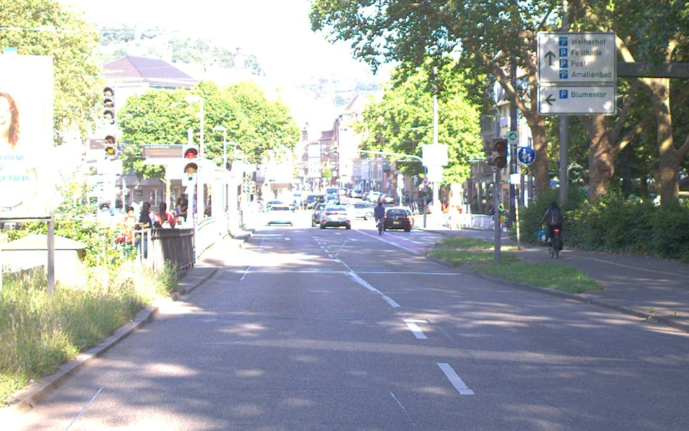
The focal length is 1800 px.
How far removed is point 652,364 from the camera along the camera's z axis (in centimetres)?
1804

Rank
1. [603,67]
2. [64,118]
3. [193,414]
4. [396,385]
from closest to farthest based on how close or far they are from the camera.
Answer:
[193,414] → [396,385] → [64,118] → [603,67]

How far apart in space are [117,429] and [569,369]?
19.8 ft

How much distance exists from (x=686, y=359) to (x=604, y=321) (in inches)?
199

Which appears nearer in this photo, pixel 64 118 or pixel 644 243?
pixel 64 118

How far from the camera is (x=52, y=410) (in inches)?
528

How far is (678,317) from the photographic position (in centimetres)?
2369

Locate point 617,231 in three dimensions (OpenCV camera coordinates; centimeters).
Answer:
(829, 47, 5472)

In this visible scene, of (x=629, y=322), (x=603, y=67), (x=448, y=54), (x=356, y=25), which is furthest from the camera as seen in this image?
(x=448, y=54)

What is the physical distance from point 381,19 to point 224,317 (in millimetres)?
41028

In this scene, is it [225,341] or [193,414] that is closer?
[193,414]

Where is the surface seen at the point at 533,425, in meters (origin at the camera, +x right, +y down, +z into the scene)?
(1.30, 1.44, 12.44)

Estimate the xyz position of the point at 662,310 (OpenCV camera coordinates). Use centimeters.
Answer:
(439, 131, 2484)

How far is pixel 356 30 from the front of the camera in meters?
62.8

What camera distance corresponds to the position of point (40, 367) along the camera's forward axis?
48.4ft

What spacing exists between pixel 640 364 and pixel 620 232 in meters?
37.3

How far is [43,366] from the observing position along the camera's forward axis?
14.8m

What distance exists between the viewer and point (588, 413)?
1335 cm

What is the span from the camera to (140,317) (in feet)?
71.2

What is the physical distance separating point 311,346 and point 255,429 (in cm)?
698

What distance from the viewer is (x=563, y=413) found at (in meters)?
13.3

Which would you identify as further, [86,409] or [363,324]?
[363,324]

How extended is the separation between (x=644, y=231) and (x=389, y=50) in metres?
15.6
